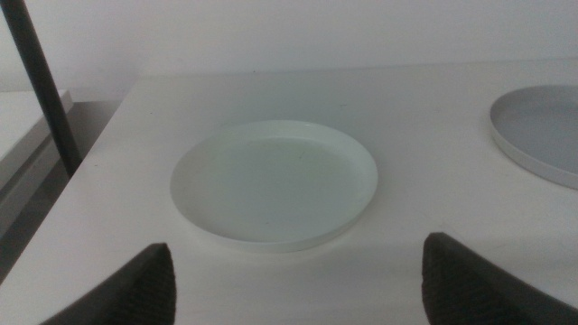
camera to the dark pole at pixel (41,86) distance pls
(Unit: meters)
0.380 meters.
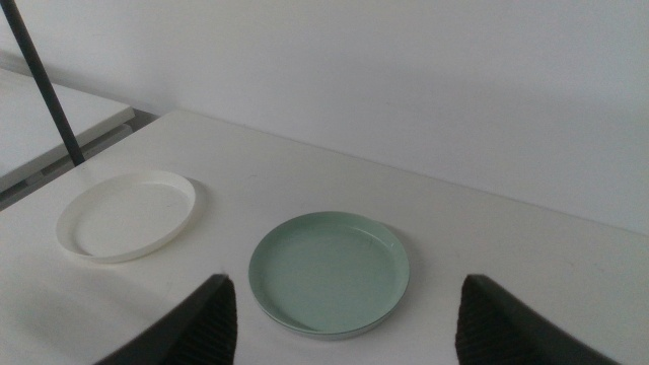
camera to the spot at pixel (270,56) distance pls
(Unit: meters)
0.754 meters.
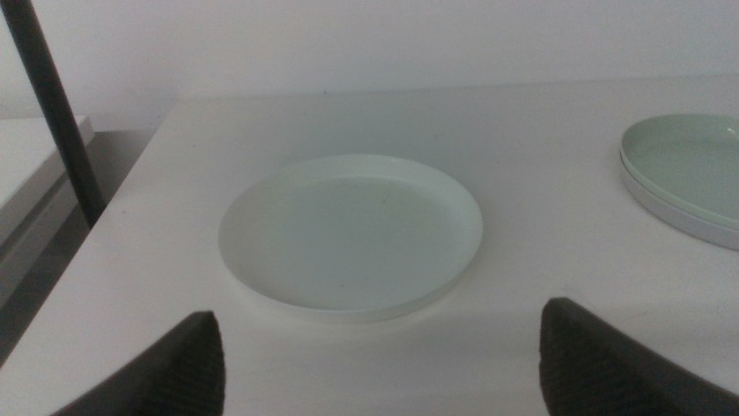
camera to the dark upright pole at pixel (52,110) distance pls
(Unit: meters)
0.378 meters.
